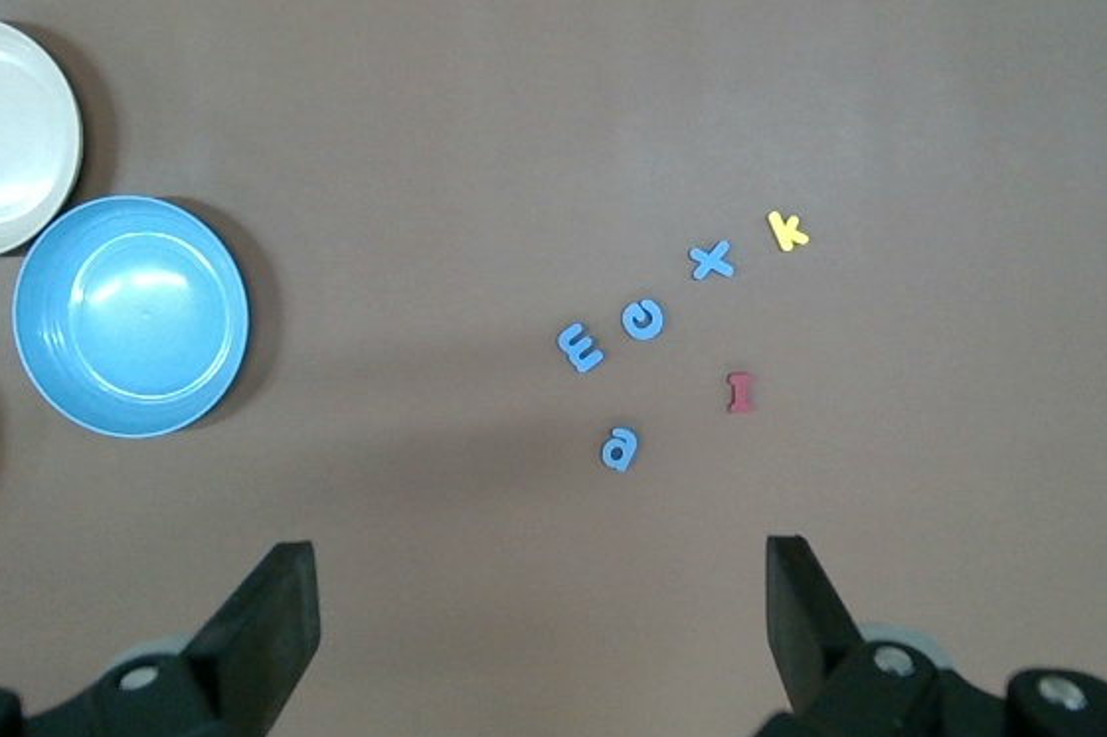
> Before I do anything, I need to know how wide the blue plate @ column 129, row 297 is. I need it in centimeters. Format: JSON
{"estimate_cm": 19.6}
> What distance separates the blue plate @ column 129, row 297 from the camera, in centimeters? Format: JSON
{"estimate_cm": 63.8}
